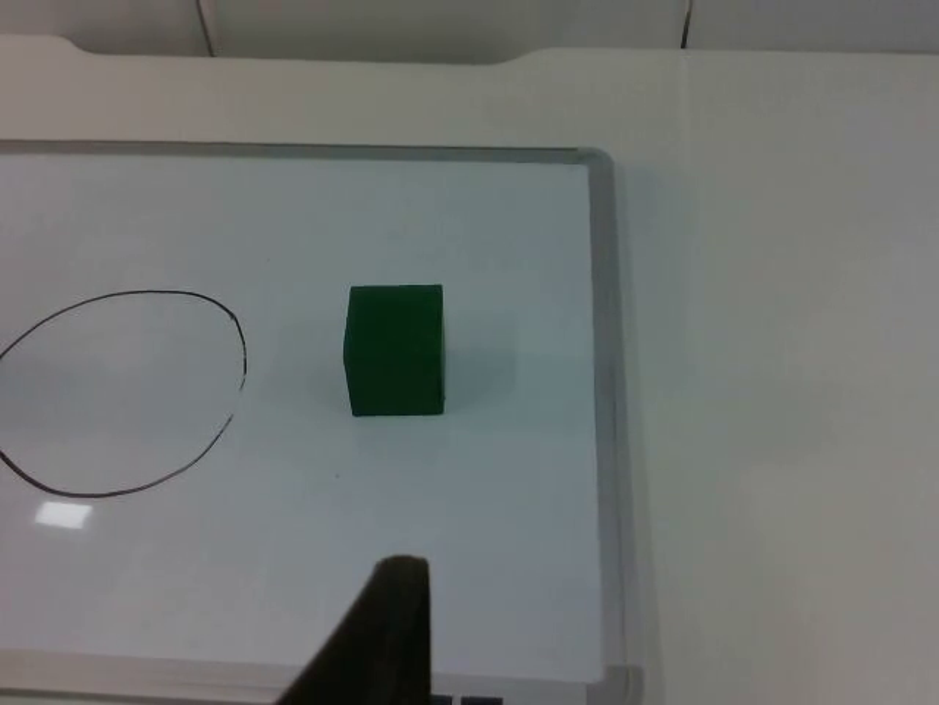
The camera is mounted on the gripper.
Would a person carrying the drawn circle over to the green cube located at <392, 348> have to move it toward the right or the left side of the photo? right
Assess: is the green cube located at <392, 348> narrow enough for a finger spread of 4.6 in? yep
